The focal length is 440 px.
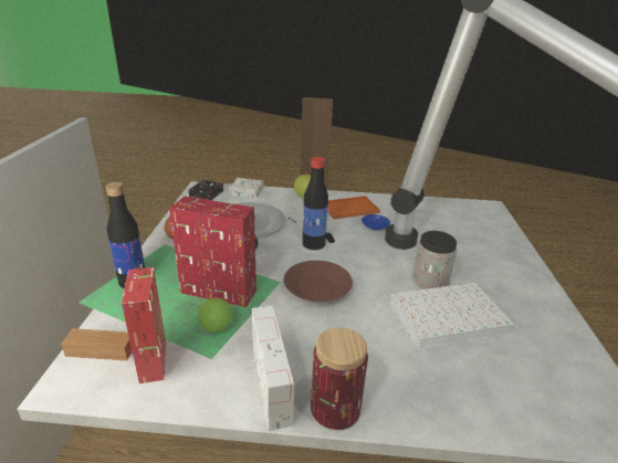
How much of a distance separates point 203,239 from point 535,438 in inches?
25.38

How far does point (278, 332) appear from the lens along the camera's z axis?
0.713 metres

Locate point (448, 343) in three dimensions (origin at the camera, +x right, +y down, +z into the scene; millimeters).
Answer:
(263, 211, 838)

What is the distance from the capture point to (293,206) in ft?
4.297

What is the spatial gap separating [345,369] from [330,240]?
55.1 cm

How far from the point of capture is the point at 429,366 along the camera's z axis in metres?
0.788

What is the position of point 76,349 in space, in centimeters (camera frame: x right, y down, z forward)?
(-40.4, 20.6, 76.4)

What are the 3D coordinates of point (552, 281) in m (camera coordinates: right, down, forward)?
(0.563, 0.115, 1.027)

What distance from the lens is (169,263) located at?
1.030 metres

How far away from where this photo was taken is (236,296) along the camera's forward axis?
898 mm

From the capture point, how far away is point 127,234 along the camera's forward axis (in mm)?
881

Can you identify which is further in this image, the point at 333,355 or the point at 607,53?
the point at 607,53

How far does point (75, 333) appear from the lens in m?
0.782

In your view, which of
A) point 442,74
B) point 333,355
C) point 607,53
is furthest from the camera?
point 442,74

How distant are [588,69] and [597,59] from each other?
0.71 inches

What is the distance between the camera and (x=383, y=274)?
1024 mm

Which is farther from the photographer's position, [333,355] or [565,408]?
[565,408]

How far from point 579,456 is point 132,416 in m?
0.668

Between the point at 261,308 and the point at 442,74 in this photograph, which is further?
the point at 442,74

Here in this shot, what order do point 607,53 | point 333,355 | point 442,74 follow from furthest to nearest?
point 442,74
point 607,53
point 333,355

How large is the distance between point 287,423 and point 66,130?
1073 millimetres

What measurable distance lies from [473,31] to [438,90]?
0.127 meters

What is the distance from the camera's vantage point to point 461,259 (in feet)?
3.587
